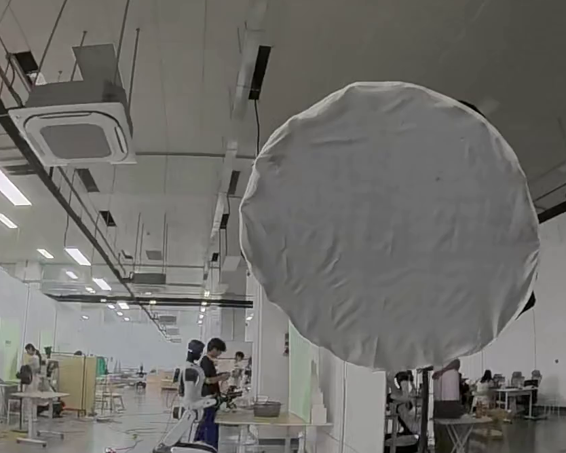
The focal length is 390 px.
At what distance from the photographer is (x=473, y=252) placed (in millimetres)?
913

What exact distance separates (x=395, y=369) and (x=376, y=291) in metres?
0.28

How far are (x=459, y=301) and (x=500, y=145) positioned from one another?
1.361 ft

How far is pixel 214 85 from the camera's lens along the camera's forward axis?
5.56m

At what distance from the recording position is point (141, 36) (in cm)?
449.2

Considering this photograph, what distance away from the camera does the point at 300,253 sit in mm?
1103

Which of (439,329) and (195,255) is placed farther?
(195,255)

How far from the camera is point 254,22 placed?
3366mm

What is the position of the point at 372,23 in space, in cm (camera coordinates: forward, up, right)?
(460.6, 261.6, 125.4)

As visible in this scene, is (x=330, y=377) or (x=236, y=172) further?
(x=236, y=172)

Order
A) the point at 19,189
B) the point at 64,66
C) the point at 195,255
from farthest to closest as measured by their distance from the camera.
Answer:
the point at 195,255
the point at 64,66
the point at 19,189

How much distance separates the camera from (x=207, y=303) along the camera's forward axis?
755.4cm

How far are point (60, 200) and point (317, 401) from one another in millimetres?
4392

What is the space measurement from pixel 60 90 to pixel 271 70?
321.9 cm

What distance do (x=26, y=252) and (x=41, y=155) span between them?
5.00 meters

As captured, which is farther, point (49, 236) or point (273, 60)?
point (49, 236)

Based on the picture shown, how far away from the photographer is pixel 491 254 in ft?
2.95

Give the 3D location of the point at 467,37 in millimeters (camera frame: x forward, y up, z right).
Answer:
(4689, 2646, 2619)

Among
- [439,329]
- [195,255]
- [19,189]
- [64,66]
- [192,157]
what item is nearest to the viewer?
[439,329]

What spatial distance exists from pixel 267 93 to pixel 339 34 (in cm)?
150.8

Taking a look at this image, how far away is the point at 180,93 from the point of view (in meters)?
5.61

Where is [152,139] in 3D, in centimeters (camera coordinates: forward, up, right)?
(660.2, 162.7, -225.3)

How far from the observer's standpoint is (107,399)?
6.05 metres
